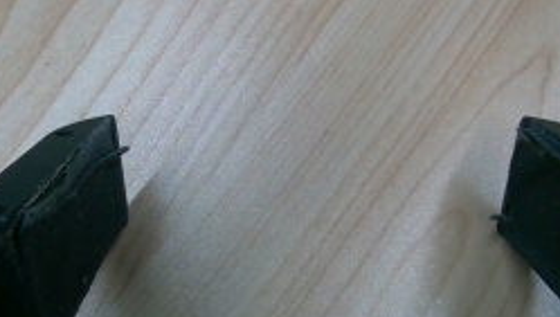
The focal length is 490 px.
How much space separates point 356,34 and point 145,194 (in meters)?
0.06

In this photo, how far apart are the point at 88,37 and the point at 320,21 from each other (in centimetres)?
5.7

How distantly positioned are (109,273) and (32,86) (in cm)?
5.0

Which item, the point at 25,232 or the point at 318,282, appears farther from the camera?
the point at 318,282

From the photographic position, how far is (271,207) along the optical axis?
4.02 inches

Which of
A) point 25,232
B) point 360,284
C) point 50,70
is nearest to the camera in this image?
point 25,232

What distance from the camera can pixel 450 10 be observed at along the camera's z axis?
123 millimetres

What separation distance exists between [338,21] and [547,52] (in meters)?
0.05

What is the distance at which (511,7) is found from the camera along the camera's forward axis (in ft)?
0.41

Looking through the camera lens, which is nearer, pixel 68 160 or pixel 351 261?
pixel 68 160

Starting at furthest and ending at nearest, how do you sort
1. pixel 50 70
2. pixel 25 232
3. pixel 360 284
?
pixel 50 70
pixel 360 284
pixel 25 232

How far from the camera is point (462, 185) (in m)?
0.10

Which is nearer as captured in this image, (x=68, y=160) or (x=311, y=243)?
(x=68, y=160)

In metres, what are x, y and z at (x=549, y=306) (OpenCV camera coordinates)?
(0.052, 0.029, 0.094)

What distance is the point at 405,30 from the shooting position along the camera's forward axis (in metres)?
0.12

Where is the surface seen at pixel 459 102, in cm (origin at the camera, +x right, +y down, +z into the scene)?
(4.1, -1.3, 11.2)

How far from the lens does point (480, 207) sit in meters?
0.10

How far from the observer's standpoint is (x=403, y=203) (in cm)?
10.2

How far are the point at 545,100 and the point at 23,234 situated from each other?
0.360 feet

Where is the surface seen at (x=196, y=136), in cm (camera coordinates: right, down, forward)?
(-1.8, -0.5, 10.9)

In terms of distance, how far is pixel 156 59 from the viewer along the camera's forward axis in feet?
0.38

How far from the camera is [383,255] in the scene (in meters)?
0.10
